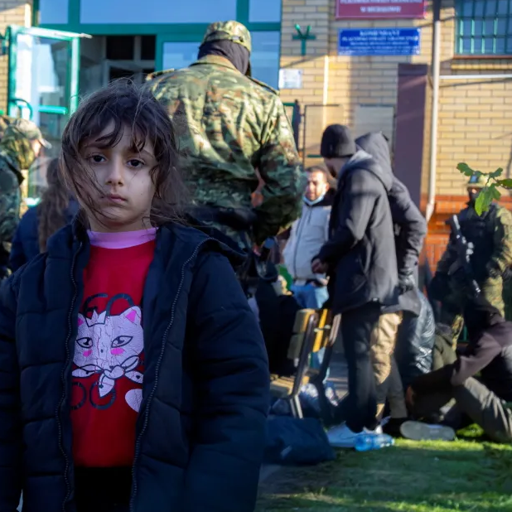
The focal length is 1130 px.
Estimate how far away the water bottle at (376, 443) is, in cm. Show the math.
Opposite edges: (355, 442), (394, 442)
Real size ≈ 25.2 cm
Size in pixels = 394 - 355 = 39 px
Distance from the camera = focal length × real size / size in pixels = 1130 × 25.2 / 39 = 730.2 cm
